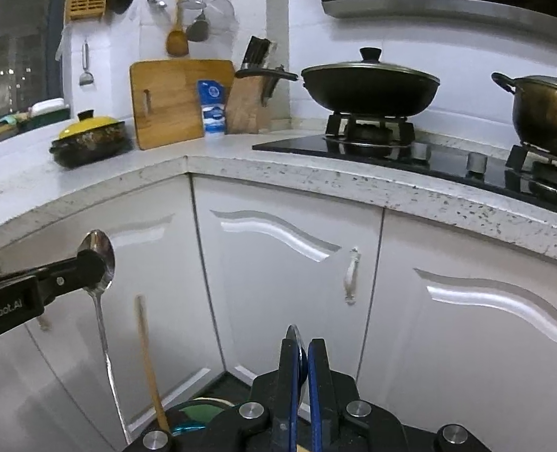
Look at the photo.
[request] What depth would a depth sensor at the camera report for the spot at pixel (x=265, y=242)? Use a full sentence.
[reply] From the lens, the spot at pixel (x=265, y=242) is about 61.6 cm away.
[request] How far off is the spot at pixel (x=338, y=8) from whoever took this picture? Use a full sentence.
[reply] The distance between the camera and the spot at pixel (x=338, y=8) comes out to 79.5 cm.
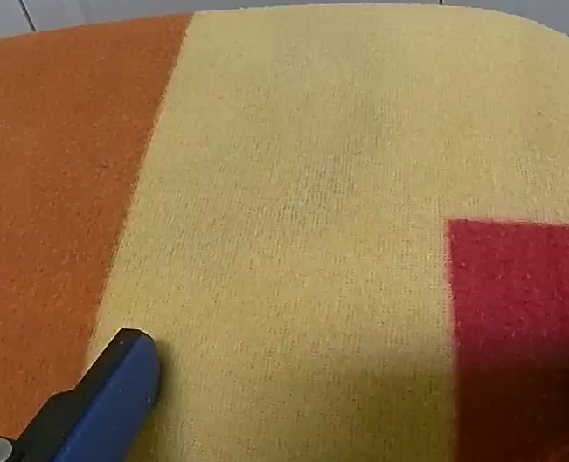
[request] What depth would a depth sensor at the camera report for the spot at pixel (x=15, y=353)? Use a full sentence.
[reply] From the lens, the spot at pixel (x=15, y=353) is about 12.7 cm away.
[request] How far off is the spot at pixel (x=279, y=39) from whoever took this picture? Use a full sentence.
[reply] The distance between the camera and the spot at pixel (x=279, y=39) comes out to 17.5 cm.
